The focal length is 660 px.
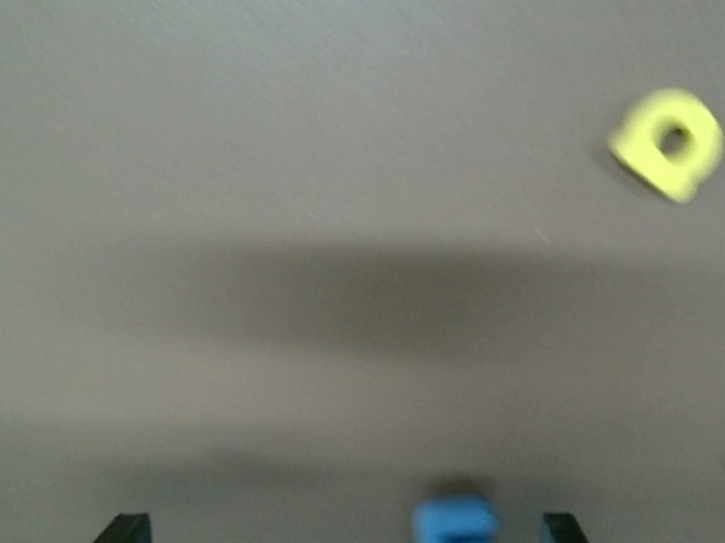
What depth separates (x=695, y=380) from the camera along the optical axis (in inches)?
8.05

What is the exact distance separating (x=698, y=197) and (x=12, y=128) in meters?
0.200

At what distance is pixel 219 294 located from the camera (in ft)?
0.656

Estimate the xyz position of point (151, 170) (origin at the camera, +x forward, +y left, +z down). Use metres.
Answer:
(0.192, 0.060, -0.029)

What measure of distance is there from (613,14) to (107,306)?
0.170 metres

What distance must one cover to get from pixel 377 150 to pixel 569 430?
10.8 cm

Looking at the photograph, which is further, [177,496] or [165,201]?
[177,496]

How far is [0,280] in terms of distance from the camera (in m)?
0.200

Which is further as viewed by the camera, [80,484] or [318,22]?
[80,484]

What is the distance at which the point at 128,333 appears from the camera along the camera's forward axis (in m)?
0.203

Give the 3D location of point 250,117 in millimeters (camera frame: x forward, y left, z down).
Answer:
(188, 32, -44)

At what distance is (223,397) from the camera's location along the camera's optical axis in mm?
207

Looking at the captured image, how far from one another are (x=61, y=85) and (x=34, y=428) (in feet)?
0.348

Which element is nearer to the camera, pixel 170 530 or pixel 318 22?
pixel 318 22

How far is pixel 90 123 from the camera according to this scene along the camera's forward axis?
0.189 meters

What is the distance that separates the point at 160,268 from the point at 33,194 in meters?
0.042

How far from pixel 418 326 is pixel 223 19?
10.4 centimetres

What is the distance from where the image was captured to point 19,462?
21.3 centimetres

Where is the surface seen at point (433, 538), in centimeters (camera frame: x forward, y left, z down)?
(21.2, -2.3, 8.7)

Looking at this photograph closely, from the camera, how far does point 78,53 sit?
0.185 meters

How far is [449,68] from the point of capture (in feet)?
0.606
